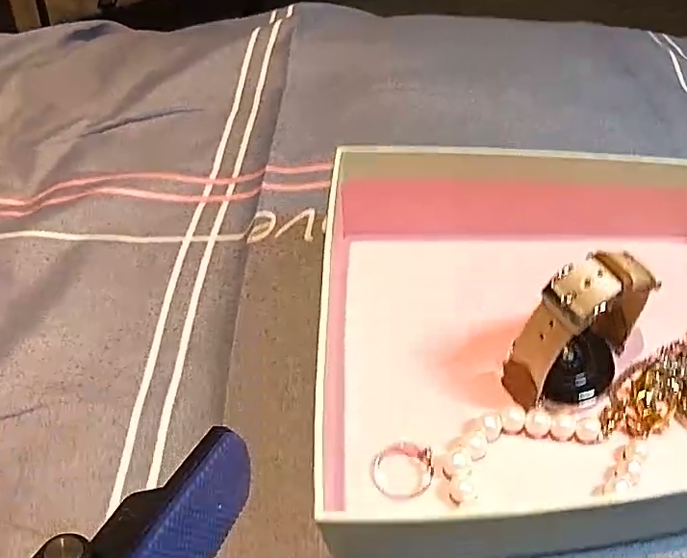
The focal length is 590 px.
the blue-grey sheet @ (5, 227) z-depth:
30.1 cm
the shallow open box @ (611, 545) depth (from camera):
16.8 cm
nearer of the surface at (340, 495) and the surface at (434, 208):
the surface at (340, 495)
range to the surface at (497, 14):
158.0 cm
